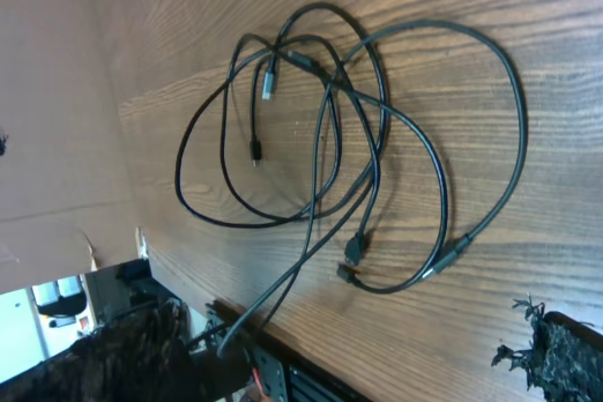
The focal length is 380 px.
<question>how far is the small plug @ (x=356, y=244) in front of gripper along the direction its pointing
Measure in millimeters. Use a full sentence.</question>
<answer>In the gripper's forward direction, the gap from the tips to the small plug @ (x=356, y=244) measures 210 millimeters.</answer>
<question>lateral offset of the small plug @ (x=356, y=244) from the gripper fingers, in millimeters? Use a full sentence.</question>
<answer>Centering the tool tip on the small plug @ (x=356, y=244) calls for a sideways translation of 2 millimeters to the left.</answer>
